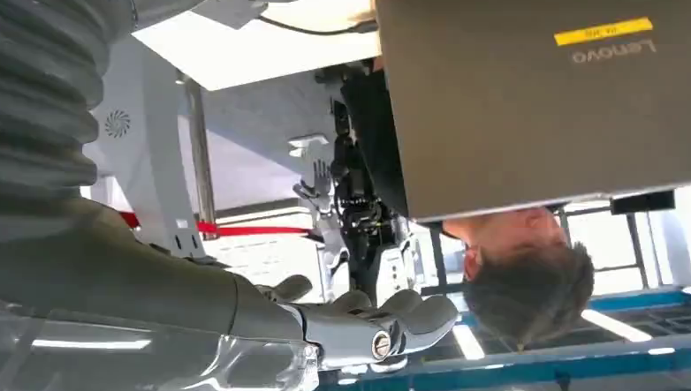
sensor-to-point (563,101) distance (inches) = 11.1
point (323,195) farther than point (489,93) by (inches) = 61.6
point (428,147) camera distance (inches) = 11.4
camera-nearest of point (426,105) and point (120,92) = point (426,105)
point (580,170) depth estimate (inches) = 10.0
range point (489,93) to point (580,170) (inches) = 3.5
